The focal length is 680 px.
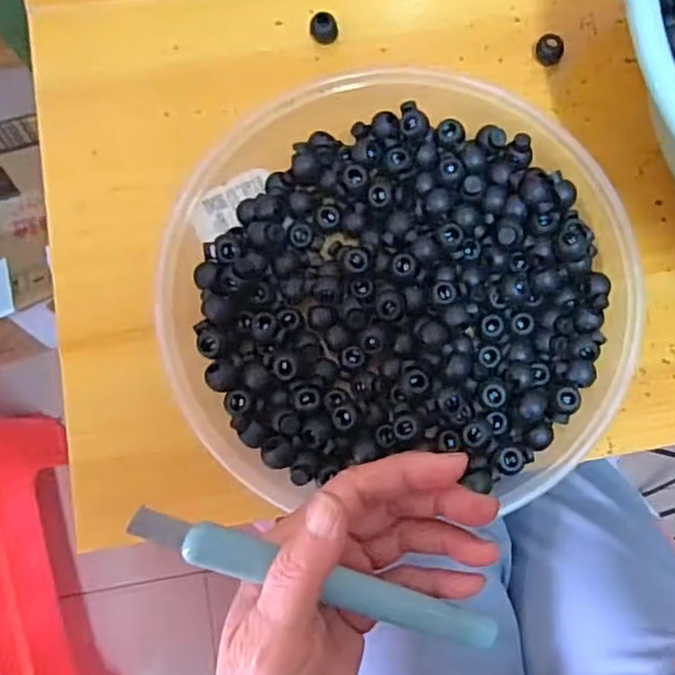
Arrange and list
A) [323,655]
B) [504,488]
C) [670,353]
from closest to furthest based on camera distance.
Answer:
1. [323,655]
2. [504,488]
3. [670,353]

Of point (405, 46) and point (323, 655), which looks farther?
point (405, 46)

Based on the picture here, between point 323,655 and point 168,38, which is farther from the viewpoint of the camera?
point 168,38

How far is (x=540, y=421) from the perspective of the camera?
0.32 m

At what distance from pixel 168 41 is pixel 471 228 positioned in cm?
20.6

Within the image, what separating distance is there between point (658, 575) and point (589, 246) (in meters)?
0.27

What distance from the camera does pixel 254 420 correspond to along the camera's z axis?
33.3 cm

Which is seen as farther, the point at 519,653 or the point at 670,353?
the point at 519,653

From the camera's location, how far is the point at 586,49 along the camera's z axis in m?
0.39

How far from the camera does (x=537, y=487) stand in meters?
0.30

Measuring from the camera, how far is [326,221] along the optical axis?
1.215 ft

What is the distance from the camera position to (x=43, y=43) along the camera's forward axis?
1.376 feet

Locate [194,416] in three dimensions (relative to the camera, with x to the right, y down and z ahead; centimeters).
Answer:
(-6.2, 3.7, 32.3)

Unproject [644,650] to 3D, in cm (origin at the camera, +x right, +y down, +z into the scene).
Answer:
(20.5, 20.9, 41.2)

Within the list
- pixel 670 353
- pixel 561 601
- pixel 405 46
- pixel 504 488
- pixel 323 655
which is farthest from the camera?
pixel 561 601

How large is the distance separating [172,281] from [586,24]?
0.914ft

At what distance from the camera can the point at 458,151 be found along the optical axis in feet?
1.18

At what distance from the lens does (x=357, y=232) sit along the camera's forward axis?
0.36m

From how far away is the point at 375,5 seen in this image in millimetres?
412

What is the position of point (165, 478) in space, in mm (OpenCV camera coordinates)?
(-92, 79, 391)

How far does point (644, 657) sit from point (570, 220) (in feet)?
0.95

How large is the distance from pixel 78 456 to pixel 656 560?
1.272 feet

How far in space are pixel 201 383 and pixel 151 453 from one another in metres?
0.08
